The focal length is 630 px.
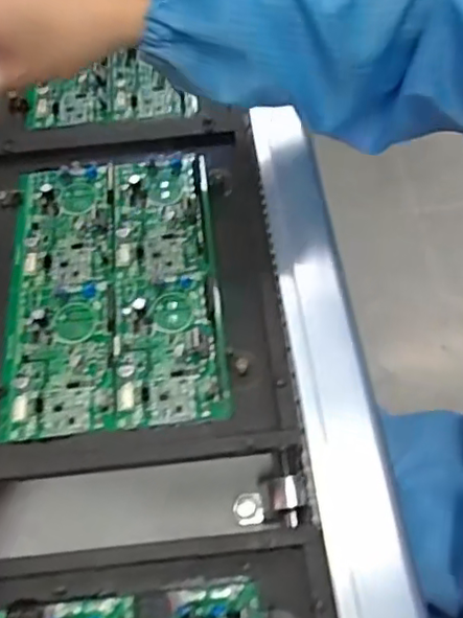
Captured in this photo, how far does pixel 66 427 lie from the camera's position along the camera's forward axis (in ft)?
1.37

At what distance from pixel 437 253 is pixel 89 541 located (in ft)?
3.44

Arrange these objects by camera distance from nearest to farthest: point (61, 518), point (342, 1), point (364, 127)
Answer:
point (342, 1), point (364, 127), point (61, 518)

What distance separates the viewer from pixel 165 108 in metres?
0.54

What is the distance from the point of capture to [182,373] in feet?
1.42

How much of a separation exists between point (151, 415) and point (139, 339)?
0.06 m

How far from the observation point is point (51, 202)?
0.49 metres

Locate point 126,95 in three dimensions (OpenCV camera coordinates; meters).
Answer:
(-0.094, -0.190, 0.543)

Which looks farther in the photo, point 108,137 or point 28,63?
point 108,137

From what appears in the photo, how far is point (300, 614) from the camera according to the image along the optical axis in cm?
37.2

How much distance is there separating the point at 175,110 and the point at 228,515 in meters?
0.34

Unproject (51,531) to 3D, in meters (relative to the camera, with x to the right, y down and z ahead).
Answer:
(-0.134, 0.163, 0.490)

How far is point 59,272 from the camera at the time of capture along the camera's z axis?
46.8 cm

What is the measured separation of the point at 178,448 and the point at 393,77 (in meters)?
0.28

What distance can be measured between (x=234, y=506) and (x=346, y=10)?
36.3 centimetres

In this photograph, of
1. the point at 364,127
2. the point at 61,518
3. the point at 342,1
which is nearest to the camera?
the point at 342,1

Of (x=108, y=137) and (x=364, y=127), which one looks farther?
(x=108, y=137)

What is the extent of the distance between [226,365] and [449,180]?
100.2 centimetres

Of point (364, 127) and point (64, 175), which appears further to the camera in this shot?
point (64, 175)

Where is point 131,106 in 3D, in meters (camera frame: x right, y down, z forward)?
(-0.089, -0.180, 0.539)

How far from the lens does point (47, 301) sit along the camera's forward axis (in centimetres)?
45.8

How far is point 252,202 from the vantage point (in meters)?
0.50

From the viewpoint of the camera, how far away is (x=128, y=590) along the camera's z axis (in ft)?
1.25
